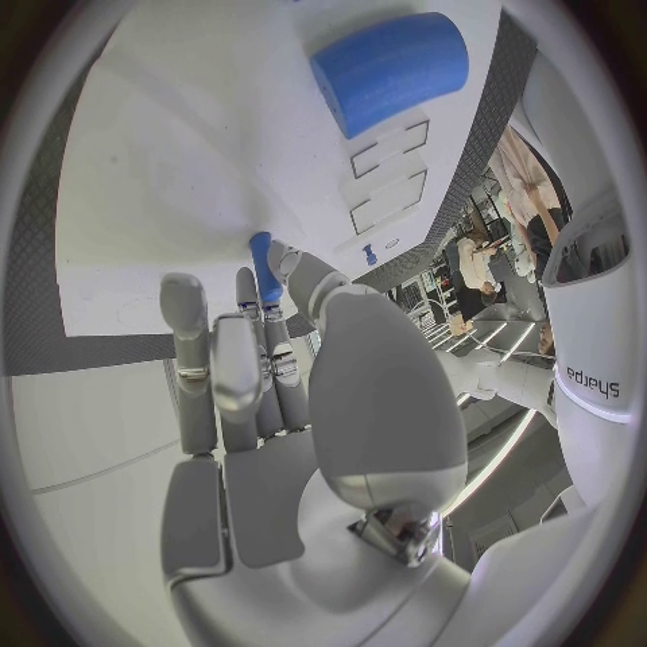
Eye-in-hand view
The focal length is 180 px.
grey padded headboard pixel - not in this picture
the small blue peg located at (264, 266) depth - 0.117 m
